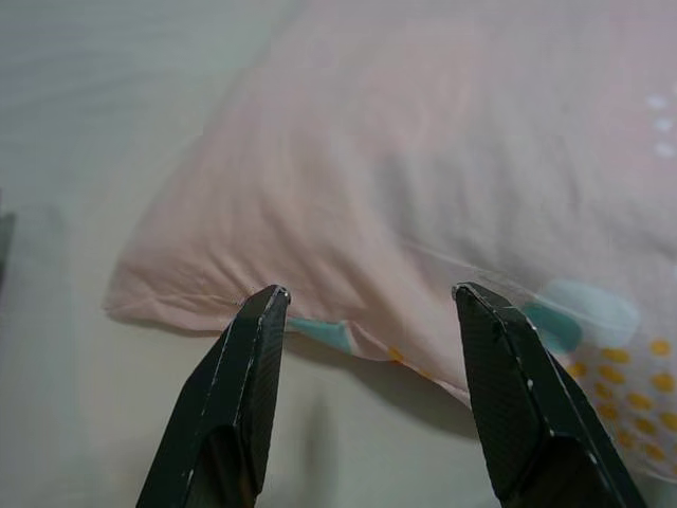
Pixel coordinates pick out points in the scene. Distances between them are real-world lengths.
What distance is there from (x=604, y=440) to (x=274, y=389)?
0.208 ft

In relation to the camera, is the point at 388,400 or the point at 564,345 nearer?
the point at 564,345

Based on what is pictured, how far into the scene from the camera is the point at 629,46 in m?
0.220

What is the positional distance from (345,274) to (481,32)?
16.4 centimetres

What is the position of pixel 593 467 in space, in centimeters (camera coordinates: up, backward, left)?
(-3.2, -6.2, -3.7)

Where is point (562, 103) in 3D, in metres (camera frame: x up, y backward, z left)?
(0.071, -0.204, -0.106)

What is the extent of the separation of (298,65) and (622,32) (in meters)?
0.179

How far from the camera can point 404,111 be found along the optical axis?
0.222 meters

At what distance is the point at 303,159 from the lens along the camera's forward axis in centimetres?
22.5

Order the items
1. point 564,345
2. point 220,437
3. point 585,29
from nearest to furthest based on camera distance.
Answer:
point 220,437, point 564,345, point 585,29

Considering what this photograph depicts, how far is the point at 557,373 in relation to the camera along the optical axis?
0.076 metres

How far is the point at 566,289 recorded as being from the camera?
0.545ft

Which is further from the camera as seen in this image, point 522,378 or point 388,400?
point 388,400

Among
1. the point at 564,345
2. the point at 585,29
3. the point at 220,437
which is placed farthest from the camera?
the point at 585,29

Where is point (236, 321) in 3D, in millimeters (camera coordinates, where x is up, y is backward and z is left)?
(-14, -87, 21)

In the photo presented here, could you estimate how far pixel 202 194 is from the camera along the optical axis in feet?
0.791

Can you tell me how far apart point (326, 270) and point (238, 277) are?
2.12 inches

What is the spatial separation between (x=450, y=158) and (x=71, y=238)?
0.331m

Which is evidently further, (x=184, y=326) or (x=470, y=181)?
(x=184, y=326)

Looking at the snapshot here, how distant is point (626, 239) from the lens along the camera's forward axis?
0.165 metres

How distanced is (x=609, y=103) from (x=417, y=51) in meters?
0.106

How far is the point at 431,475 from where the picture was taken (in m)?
0.231

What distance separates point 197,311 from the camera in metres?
0.265
